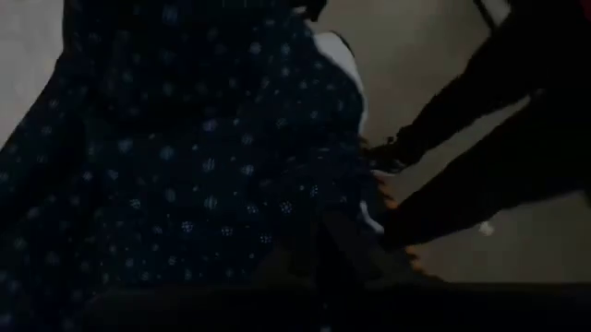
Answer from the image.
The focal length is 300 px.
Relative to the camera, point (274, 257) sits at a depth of 2.7 inches.
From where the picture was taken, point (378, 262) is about 2.6 inches away.
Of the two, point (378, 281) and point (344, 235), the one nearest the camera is point (378, 281).
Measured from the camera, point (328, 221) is 3.6 inches away.
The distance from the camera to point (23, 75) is 8.3 inches.
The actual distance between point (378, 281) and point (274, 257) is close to 0.9 inches.
